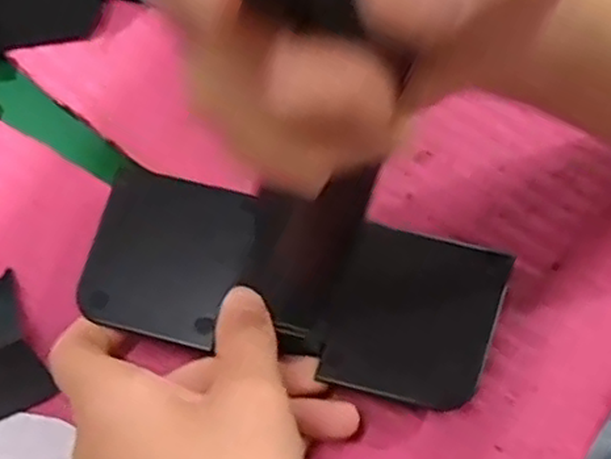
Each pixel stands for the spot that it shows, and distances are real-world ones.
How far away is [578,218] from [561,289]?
3.4 cm

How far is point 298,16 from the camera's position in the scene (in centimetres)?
13.8

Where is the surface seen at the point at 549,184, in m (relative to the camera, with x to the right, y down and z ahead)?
(0.107, -0.019, 0.328)

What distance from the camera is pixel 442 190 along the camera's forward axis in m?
0.33

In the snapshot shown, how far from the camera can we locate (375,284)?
0.949 feet

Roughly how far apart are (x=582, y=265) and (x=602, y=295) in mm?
15

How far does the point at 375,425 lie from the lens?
28.0 cm

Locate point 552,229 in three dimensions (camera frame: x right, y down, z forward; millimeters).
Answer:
(105, 1, 316)

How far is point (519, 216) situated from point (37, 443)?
0.22 m

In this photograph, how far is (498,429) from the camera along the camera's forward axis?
277mm

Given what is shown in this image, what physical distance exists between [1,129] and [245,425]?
207 millimetres

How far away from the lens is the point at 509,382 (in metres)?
0.29

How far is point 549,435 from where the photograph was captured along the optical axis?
0.28 meters

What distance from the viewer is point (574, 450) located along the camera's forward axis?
274 mm

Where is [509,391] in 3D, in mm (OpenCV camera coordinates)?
(79, 63, 284)

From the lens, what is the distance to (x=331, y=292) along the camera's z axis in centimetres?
28.7
